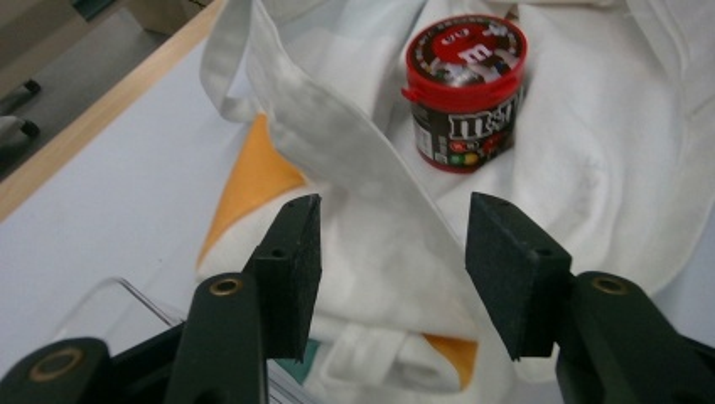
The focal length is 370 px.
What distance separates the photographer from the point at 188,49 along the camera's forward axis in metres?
0.448

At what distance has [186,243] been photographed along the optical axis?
0.859 feet

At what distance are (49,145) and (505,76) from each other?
46.9cm

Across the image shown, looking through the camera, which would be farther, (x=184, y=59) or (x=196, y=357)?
(x=184, y=59)

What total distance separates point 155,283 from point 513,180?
237 millimetres

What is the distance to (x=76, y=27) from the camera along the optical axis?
115.3 cm

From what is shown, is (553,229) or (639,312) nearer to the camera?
(639,312)

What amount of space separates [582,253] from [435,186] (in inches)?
3.74

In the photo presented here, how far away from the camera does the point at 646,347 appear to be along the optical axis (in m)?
0.053

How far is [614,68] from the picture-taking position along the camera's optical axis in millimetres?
220

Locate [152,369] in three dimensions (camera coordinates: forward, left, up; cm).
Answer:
(6.4, 3.6, -3.0)

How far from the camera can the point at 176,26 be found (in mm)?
1608

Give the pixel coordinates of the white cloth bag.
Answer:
(363, 169)

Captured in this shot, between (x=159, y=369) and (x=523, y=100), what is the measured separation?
210mm

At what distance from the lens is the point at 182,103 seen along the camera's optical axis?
1.166 ft

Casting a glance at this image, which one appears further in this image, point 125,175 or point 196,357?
point 125,175

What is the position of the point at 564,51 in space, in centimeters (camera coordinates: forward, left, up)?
(22.4, -12.7, 9.3)

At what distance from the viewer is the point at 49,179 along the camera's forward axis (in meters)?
0.338
